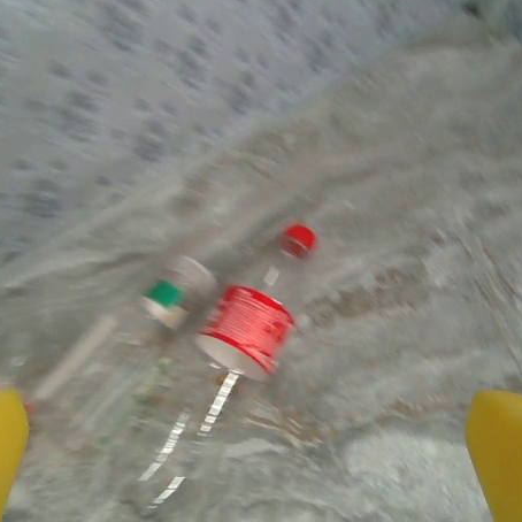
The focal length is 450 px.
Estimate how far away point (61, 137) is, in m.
0.377
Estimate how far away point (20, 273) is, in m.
0.411
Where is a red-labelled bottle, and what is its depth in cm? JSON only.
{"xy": [244, 330], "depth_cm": 31.6}
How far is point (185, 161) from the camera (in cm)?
48.3
